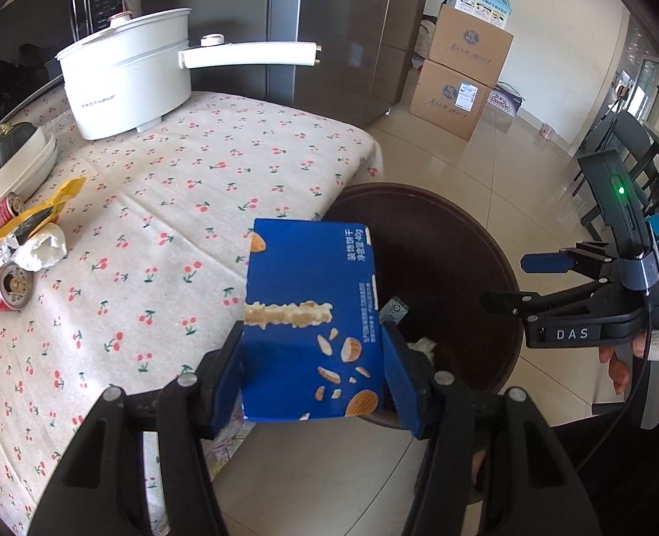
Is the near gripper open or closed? Closed on a box
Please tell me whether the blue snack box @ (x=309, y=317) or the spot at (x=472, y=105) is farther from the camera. Of the blue snack box @ (x=309, y=317) and the spot at (x=472, y=105), the one sitting further away is the spot at (x=472, y=105).
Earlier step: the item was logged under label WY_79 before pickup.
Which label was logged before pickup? The label logged before pickup was WY_79.
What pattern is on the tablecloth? Small red cherries
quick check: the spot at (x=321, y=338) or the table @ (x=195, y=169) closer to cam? Between the spot at (x=321, y=338) and the table @ (x=195, y=169), the one that comes first in depth is the spot at (x=321, y=338).
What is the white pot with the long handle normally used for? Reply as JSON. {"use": "cooking food"}
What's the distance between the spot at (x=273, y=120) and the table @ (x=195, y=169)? The Euclidean distance from the spot at (x=273, y=120) to the table @ (x=195, y=169) measures 13.5 cm.
